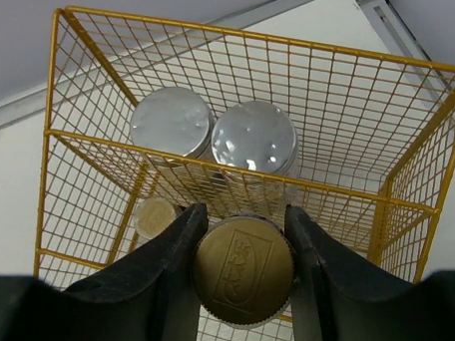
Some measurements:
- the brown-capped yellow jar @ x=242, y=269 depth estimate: 104 mm
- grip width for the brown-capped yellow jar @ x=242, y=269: 27 mm
